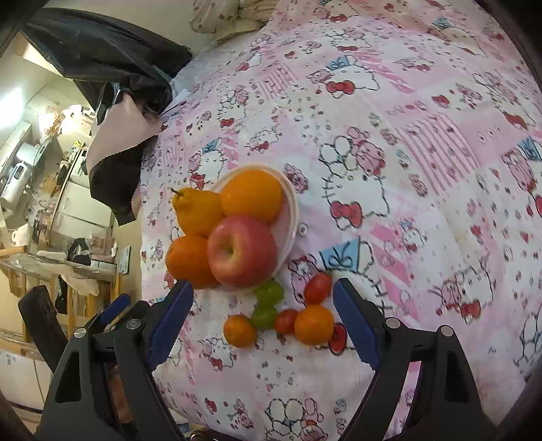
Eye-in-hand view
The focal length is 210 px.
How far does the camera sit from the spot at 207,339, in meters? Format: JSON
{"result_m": 0.282}
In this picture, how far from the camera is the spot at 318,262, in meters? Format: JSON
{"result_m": 0.237}
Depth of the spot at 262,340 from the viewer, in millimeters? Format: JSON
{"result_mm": 241}
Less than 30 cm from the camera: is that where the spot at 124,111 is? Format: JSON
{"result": false}
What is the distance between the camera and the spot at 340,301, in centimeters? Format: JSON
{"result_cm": 10.2}
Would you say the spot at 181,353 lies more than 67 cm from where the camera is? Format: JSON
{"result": false}
